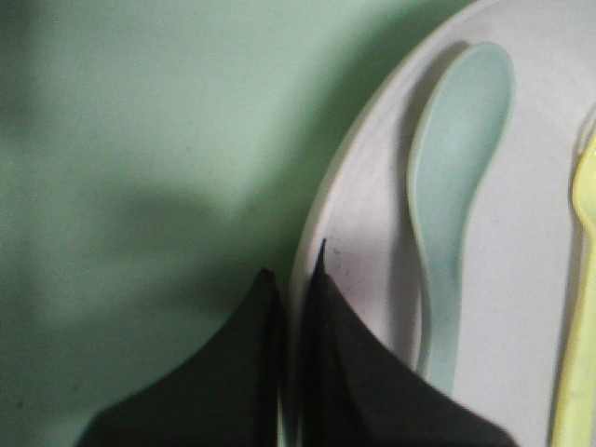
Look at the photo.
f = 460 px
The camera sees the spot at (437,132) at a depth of 153 millimeters.
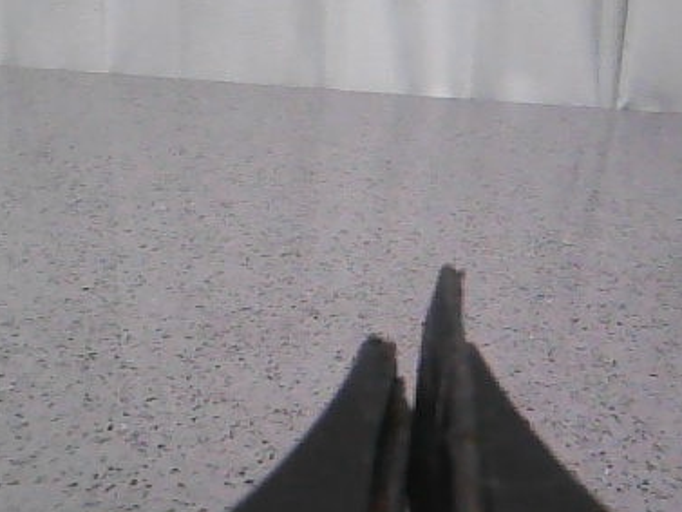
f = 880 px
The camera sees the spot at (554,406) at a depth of 310 millimeters.
